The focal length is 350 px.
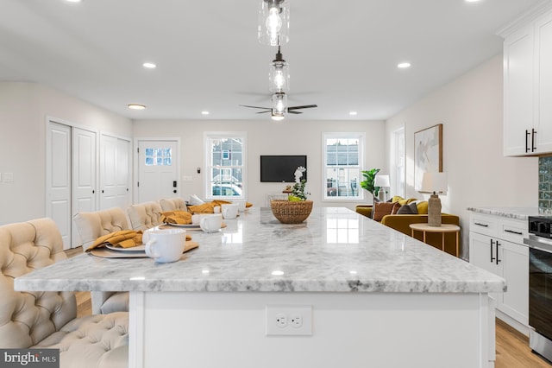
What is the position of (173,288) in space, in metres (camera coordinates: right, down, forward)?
(-0.24, 0.25, 0.82)

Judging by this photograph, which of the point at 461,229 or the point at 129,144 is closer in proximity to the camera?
the point at 461,229

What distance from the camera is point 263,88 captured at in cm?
511

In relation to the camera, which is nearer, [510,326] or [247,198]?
[510,326]

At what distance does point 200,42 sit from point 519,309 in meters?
3.50

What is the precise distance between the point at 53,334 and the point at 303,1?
256cm

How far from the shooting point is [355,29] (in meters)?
3.12

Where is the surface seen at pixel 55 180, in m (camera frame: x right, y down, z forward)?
(-3.33, -0.06, 5.24)

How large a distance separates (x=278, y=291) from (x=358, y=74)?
4.10 meters

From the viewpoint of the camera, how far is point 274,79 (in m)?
2.18

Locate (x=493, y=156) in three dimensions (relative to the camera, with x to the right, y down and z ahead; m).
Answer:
(2.32, -0.29, 3.71)

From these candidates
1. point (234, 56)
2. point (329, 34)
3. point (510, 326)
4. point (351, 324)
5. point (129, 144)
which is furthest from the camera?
point (129, 144)

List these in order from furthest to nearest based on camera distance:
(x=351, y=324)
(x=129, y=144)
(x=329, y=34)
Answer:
(x=129, y=144), (x=329, y=34), (x=351, y=324)

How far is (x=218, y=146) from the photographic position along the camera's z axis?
7859mm

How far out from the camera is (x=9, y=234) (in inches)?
45.4

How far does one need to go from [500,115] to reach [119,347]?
393 centimetres

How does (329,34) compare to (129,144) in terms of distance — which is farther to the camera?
(129,144)

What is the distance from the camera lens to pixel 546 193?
116 inches

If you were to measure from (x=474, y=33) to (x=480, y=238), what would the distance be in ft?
6.06

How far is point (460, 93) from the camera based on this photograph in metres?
4.41

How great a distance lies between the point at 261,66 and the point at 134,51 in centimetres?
140

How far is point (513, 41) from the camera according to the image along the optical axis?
2.95 m

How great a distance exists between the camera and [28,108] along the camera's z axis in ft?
15.6
